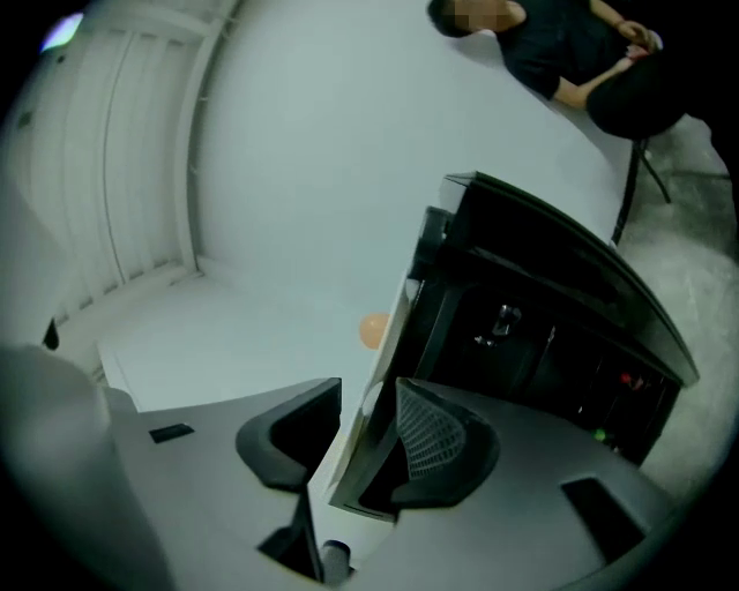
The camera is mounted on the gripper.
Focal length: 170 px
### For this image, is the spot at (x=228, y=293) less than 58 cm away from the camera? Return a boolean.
false

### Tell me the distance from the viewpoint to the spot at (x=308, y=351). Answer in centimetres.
Estimated at 82.6 cm.

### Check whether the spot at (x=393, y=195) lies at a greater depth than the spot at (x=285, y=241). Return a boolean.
false

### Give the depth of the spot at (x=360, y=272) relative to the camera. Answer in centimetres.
85.2 cm from the camera.

